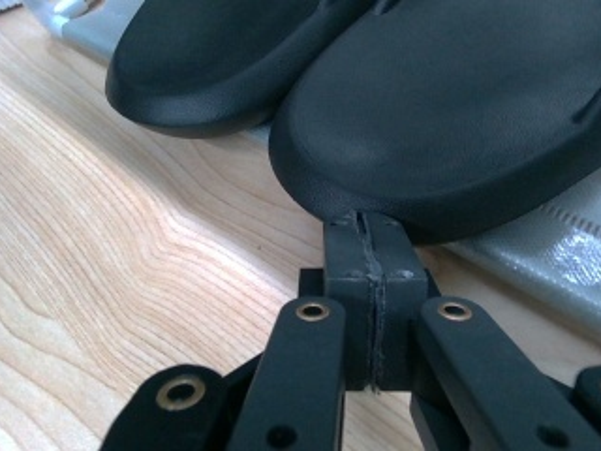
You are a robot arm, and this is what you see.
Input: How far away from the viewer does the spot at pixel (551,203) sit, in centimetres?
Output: 12.6 centimetres.
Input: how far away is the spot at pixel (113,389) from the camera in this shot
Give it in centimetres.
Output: Around 13.7 centimetres.
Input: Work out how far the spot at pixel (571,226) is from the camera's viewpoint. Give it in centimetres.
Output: Somewhere near 12.1 centimetres.
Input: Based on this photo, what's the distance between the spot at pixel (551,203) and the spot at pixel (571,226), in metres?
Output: My estimate is 0.009 metres.
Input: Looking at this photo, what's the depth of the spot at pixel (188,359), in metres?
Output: Approximately 0.136 metres.
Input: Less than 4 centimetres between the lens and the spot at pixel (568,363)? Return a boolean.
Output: False
